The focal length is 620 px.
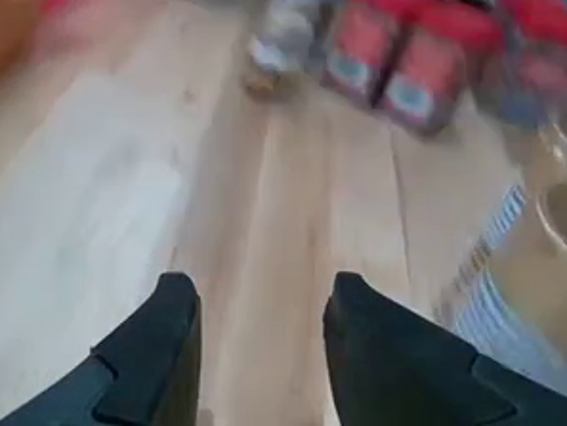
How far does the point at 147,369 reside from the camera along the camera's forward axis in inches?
2.73

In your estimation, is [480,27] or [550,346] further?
[480,27]

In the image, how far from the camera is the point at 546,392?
0.228ft

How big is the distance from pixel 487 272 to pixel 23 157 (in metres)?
0.232

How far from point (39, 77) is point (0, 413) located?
238 mm

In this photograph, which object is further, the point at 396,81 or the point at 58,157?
the point at 396,81

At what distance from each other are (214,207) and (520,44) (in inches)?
12.17

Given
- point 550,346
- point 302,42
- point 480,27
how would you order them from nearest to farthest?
point 550,346 < point 480,27 < point 302,42

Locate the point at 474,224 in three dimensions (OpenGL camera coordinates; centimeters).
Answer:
(11.5, -0.7, -39.9)

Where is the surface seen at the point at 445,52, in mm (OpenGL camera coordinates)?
(107, 108, -431)

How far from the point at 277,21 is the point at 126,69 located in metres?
0.125

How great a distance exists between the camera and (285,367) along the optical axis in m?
0.266

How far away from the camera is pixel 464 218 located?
401mm

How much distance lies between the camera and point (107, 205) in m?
0.307

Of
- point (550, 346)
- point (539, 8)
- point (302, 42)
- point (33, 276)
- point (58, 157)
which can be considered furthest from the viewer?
point (539, 8)

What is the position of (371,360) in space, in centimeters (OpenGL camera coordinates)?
(1.1, -1.9, -8.4)

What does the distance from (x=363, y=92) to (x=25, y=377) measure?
35.0 centimetres

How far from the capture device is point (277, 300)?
0.967ft

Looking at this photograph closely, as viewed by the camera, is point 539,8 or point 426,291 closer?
point 426,291

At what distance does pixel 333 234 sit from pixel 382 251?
1.12 inches

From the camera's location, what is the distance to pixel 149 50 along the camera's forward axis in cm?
44.9

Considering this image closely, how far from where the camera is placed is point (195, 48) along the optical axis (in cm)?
47.4

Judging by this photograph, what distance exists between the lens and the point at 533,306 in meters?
0.206
